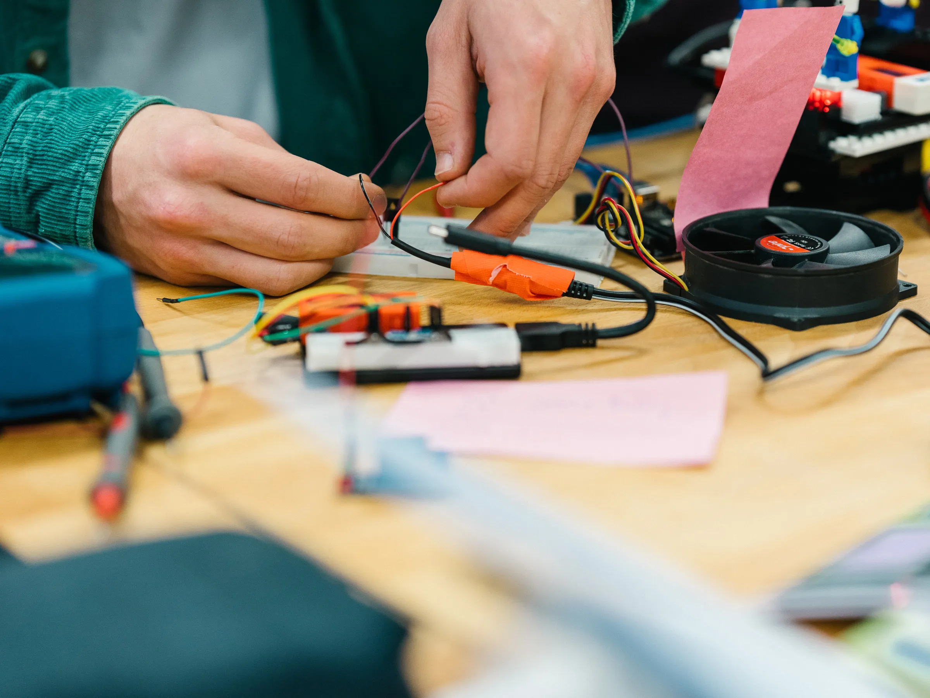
[request] Length of the black plastic housing at pixel column 789, row 283?
[reply] ~0.102 metres
[request] Before I go further, how long is the pink sticky note at pixel column 571, row 419?
[reply] ~0.118 metres
[request] How far is the pink sticky note at pixel column 571, row 419 from where the picture was taken?
[reply] ~0.452 metres
